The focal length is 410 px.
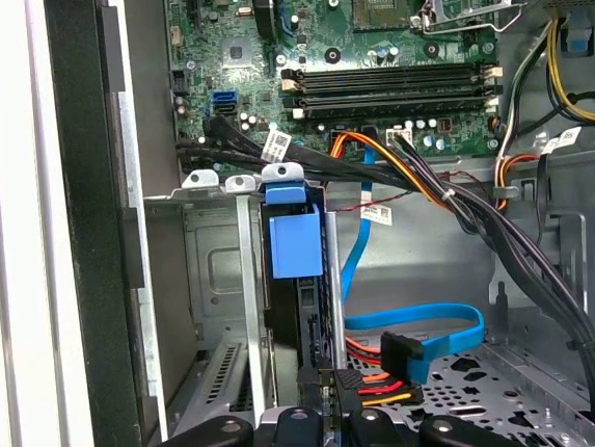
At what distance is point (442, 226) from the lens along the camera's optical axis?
1.113 ft

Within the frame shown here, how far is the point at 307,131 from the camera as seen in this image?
0.31 m

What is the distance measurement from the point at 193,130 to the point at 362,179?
0.13 m

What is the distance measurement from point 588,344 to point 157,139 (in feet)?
0.87

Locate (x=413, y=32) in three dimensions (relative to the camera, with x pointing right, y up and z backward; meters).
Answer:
(0.088, 0.145, -0.312)

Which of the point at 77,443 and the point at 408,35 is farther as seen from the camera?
the point at 77,443

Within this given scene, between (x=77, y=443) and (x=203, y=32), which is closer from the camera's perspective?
(x=203, y=32)

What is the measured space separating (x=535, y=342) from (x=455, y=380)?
8.0cm

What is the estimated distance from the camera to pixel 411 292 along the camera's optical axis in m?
0.34

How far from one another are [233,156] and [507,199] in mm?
196

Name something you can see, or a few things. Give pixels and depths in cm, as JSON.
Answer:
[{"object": "motherboard", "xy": [387, 37], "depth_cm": 31.1}, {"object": "disk", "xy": [295, 240], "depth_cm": 17.5}, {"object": "perforated silver sheet-metal cage", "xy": [214, 265], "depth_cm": 33.0}]

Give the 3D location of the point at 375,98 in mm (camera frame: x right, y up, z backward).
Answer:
(57, 91, -301)

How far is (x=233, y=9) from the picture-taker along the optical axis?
309mm

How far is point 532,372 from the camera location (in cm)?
27.4

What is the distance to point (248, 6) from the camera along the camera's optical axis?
0.31 metres

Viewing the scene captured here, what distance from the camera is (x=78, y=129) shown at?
0.506 ft

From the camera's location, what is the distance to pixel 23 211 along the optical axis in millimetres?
332
